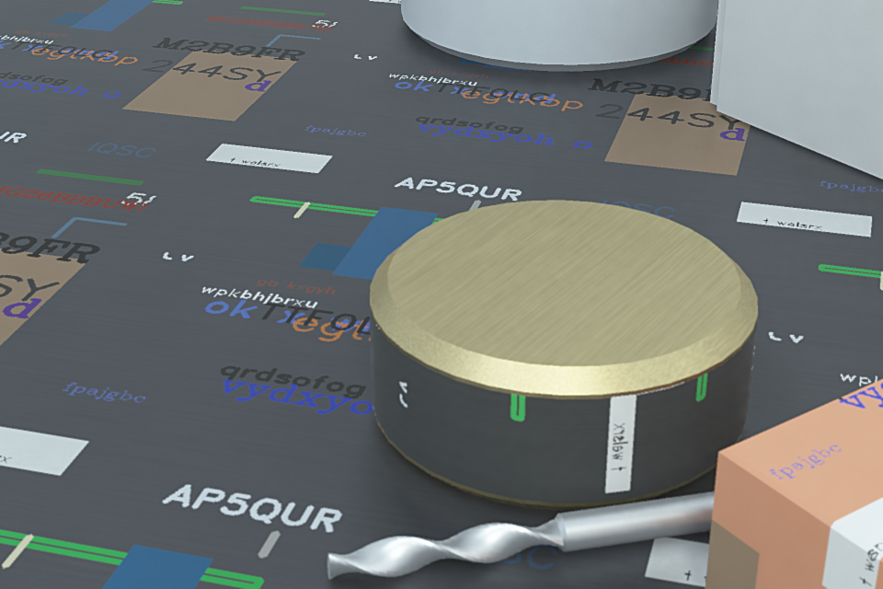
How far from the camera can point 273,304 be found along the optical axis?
0.398 m

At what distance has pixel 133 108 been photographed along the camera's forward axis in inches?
20.35

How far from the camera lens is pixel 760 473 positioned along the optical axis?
268 millimetres

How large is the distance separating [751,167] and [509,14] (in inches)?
4.43

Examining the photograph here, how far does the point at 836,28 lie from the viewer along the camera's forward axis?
460mm

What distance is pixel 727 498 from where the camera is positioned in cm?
27.7

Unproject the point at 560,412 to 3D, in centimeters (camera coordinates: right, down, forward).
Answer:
(2.3, 2.3, 30.3)

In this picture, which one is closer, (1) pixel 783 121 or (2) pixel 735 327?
(2) pixel 735 327

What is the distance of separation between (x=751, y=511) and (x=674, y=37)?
30.9 cm

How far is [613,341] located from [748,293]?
40 mm

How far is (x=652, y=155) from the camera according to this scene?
481 mm

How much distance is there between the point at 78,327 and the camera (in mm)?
388

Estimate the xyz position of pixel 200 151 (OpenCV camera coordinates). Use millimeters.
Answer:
(-76, -45, 485)

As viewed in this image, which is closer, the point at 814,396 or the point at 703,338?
the point at 703,338

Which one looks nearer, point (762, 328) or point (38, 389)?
point (38, 389)

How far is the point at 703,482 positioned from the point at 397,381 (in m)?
0.069

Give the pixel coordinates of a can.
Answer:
(561, 353)

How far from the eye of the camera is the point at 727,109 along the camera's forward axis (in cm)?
50.7
